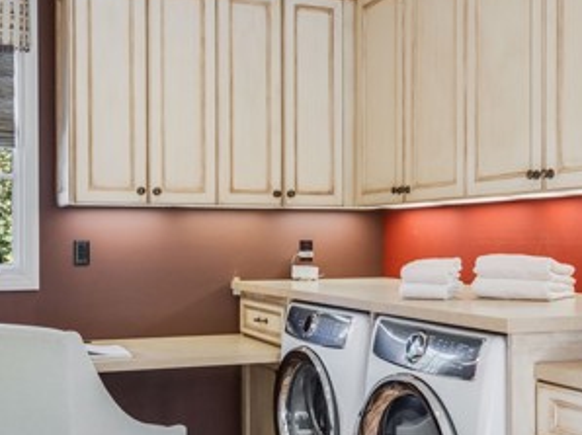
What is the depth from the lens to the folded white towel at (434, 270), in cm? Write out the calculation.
Edges: (400, 271), (461, 270)
Real size across the line of sight ≈ 20.6 cm
Size in the image = √((461 - 400)² + (271 - 270)²) = 61 px
Focal length ≈ 810 px
Distance = focal length × real size / size in the image = 810 × 20.6 / 61 = 273.5 cm
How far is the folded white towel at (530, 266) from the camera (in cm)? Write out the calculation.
Edges: (474, 265), (574, 269)
Real size across the line of sight ≈ 32.2 cm
Size in the image = √((574 - 474)² + (269 - 265)²) = 100 px
Distance = focal length × real size / size in the image = 810 × 32.2 / 100 = 260.8 cm
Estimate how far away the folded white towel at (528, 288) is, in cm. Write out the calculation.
Edges: (471, 287), (574, 292)
Real size across the line of sight ≈ 33.1 cm
Size in the image = √((574 - 471)² + (292 - 287)²) = 103 px
Distance = focal length × real size / size in the image = 810 × 33.1 / 103 = 260.3 cm
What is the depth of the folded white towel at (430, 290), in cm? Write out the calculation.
Edges: (399, 291), (459, 291)
Real size across the line of sight ≈ 20.2 cm
Size in the image = 459 - 399 = 60 px
Distance = focal length × real size / size in the image = 810 × 20.2 / 60 = 272.7 cm
